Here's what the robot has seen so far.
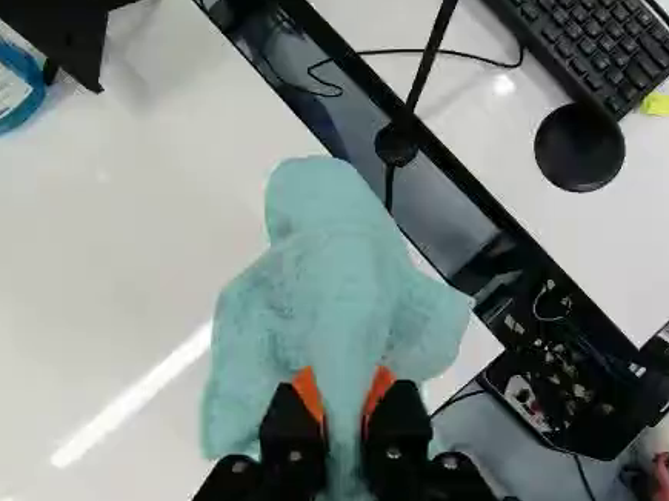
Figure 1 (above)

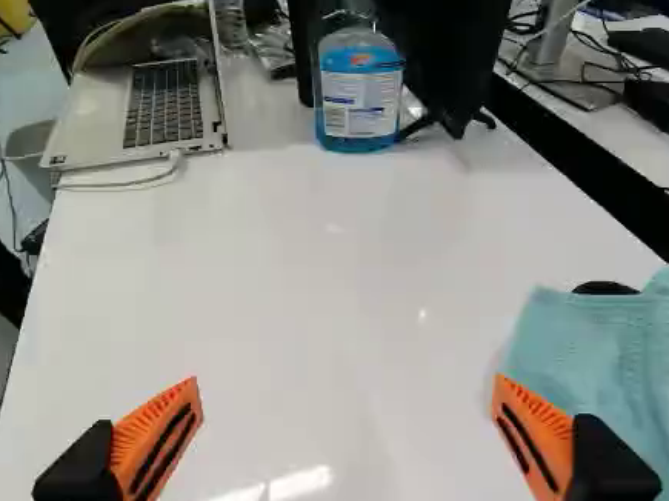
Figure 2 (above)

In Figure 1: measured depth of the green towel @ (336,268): 15.8 cm
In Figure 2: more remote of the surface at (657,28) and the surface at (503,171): the surface at (657,28)
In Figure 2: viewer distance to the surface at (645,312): 26.1 cm
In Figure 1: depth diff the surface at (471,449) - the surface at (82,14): 69.0 cm
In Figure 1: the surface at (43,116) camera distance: 41.3 cm
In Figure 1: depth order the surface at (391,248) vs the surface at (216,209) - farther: the surface at (216,209)
